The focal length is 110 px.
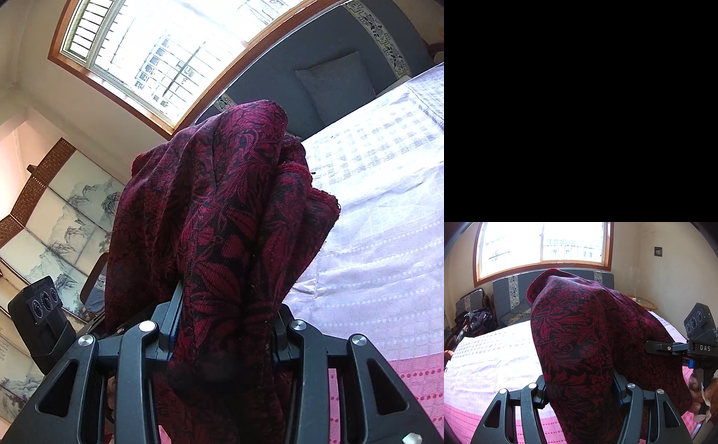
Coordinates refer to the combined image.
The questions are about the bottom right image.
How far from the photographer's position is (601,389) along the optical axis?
0.248 ft

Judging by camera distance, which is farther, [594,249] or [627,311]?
[594,249]

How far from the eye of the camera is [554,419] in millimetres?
145

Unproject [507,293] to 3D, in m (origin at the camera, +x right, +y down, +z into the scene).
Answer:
(-0.770, -0.451, 0.840)

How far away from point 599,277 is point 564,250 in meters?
0.630

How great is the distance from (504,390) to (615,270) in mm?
1649

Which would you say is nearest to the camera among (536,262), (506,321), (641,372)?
(641,372)

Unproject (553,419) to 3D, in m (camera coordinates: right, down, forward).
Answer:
(-0.050, 0.148, 0.143)

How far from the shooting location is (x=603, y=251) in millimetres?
1132

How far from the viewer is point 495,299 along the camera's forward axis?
796mm

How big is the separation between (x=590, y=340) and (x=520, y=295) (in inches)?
44.71

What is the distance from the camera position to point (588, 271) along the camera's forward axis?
1040mm

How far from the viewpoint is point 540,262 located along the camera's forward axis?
0.996 metres

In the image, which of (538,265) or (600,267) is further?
(600,267)

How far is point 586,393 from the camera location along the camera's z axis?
72 mm

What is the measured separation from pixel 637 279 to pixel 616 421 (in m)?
1.917

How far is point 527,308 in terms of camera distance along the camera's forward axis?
96.6 centimetres
